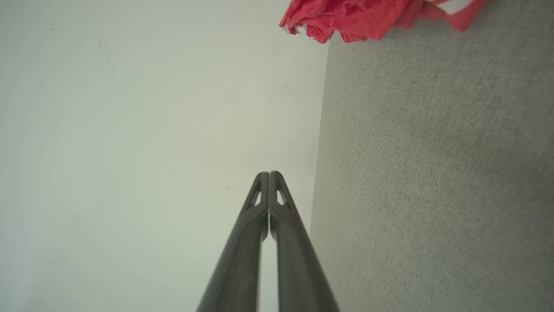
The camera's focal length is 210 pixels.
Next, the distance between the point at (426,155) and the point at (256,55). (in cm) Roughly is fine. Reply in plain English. Taking depth into account, the point at (426,155) and the point at (256,55) are 43 cm apart.
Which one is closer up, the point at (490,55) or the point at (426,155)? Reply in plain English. Of the point at (490,55) and the point at (426,155), nearest the camera position is the point at (490,55).
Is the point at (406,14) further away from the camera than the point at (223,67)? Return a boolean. False
